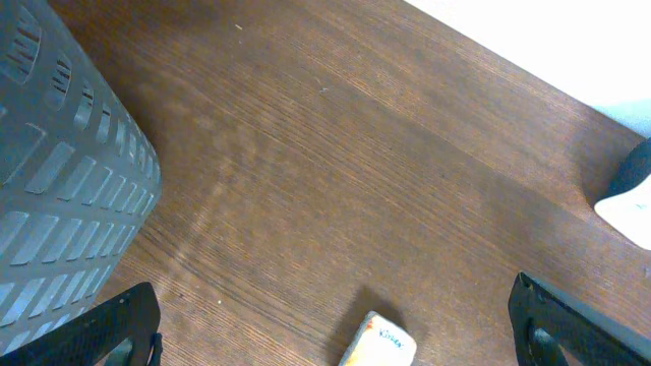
**How far must I translate sideways so my jaws align with the grey slatted basket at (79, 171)?
Options: 14 cm right | 14 cm left**
14 cm left

**Would the gripper still be short of the grey slatted basket after advancing 19 cm in the direction it points?
Options: No | Yes**
No

